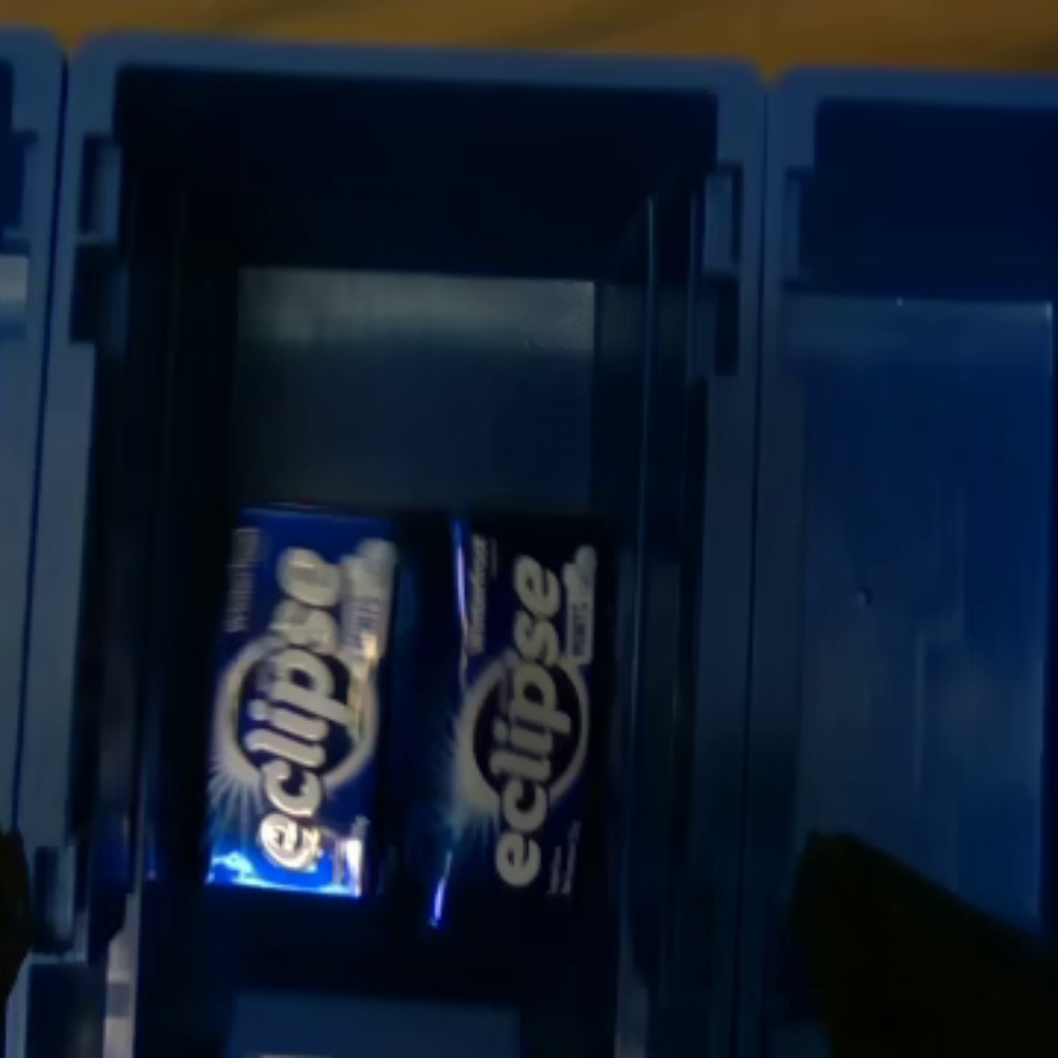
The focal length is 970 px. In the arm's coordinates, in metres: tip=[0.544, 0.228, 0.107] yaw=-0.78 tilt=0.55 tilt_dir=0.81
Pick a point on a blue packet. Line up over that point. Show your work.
Blue packet: at (304, 633)
Going straight down, the gripper lands at: (430, 723)
Offset right in the picture ≈ -0.025 m
Offset up in the picture ≈ 0.016 m
Picture right, in the arm's axes = (cos(yaw), sin(yaw)) = (cos(-0.78), sin(-0.78)) = (0.711, -0.703)
Picture up, in the arm's axes = (-sin(yaw), cos(yaw)) = (0.703, 0.711)
Move = offset right × picture right + offset up × picture up = -0.025 × (0.711, -0.703) + 0.016 × (0.703, 0.711) = (-0.007, 0.029) m
Goal = tip + move = (0.544, 0.228) + (-0.007, 0.029) = (0.537, 0.257) m
Distance to move = √((-0.007)² + 0.029²) = 0.030 m
Lined up already (within 0.02 m)? 0.030 ≥ 0.02, so no
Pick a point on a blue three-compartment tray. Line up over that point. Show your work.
Blue three-compartment tray: at (900, 333)
Going straight down, the gripper lands at: (430, 723)
Offset right in the picture ≈ 0.104 m
Offset up in the picture ≈ 0.084 m
Picture right, in the arm's axes = (cos(yaw), sin(yaw)) = (cos(-0.78), sin(-0.78)) = (0.711, -0.703)
Picture up, in the arm's axes = (-sin(yaw), cos(yaw)) = (0.703, 0.711)
Move = offset right × picture right + offset up × picture up = 0.104 × (0.711, -0.703) + 0.084 × (0.703, 0.711) = (0.133, -0.013) m
Goal = tip + move = (0.544, 0.228) + (0.133, -0.013) = (0.677, 0.215) m
Distance to move = √(0.133² + (-0.013)²) = 0.134 m
Lined up already (within 0.02 m)? 0.134 ≥ 0.02, so no
